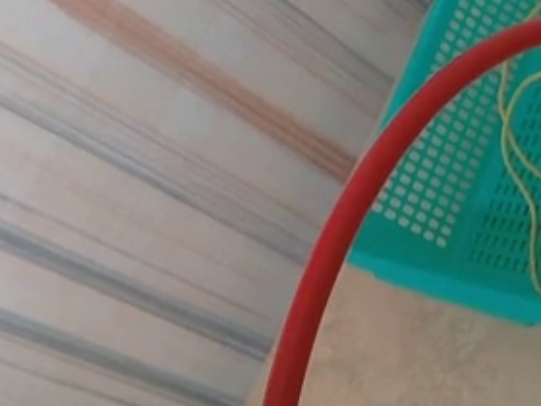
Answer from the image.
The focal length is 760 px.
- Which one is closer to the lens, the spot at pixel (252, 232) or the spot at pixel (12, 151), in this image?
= spot at pixel (12, 151)
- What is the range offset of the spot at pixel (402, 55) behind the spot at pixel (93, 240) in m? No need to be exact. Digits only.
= 0.16
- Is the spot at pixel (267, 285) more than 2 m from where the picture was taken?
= Nope.
